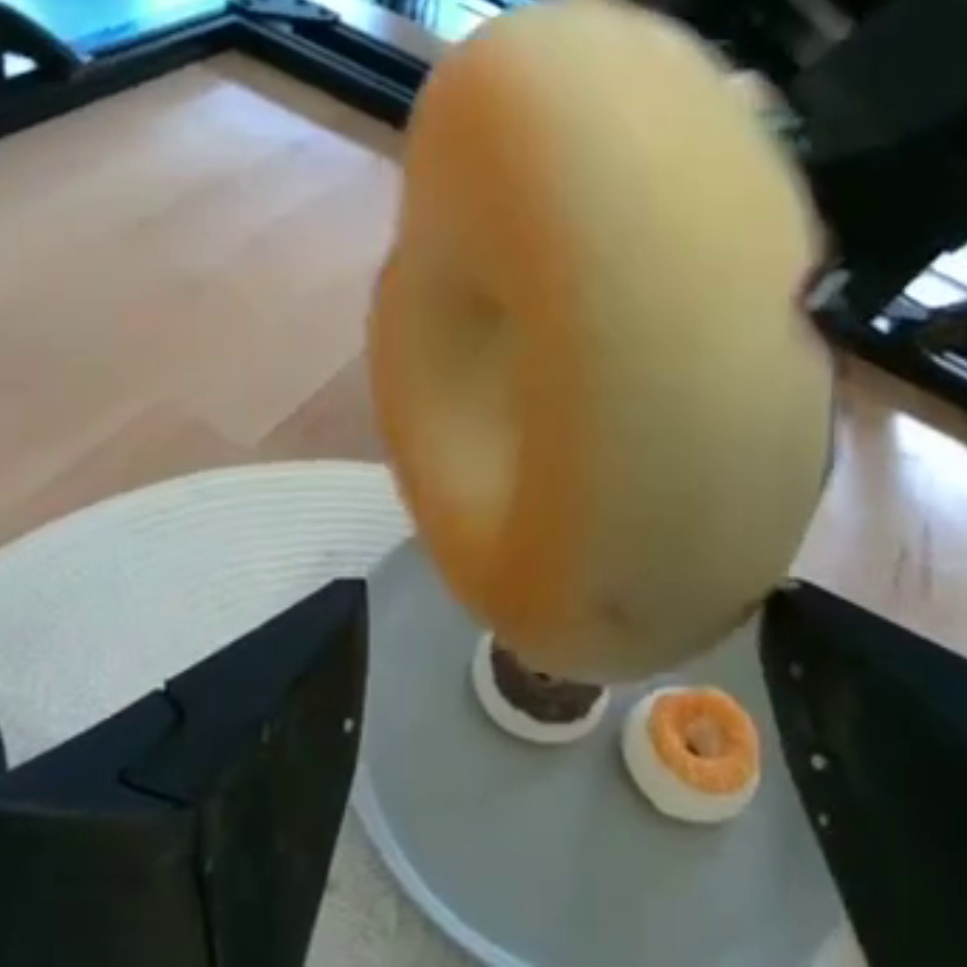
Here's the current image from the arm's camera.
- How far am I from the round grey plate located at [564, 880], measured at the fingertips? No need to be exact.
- around 22 centimeters
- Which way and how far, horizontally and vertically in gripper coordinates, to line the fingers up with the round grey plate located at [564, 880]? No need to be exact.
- 2 centimeters right, 17 centimeters down
